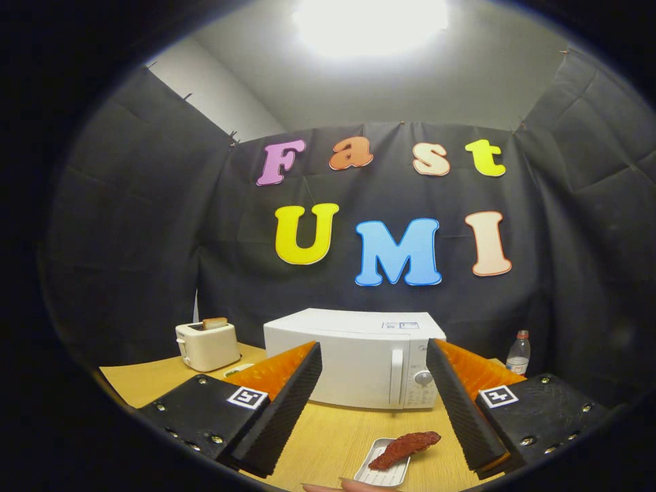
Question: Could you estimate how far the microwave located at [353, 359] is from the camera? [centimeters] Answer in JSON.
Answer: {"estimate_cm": 40.1}

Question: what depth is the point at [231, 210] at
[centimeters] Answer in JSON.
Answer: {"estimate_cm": 112.0}

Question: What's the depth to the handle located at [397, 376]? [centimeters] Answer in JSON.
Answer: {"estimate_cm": 35.8}

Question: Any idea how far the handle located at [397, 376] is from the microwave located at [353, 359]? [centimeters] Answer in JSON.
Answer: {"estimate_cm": 9.9}

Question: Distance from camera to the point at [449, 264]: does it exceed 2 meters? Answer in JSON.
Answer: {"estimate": false}

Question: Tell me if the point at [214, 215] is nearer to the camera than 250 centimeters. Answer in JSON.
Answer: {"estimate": true}

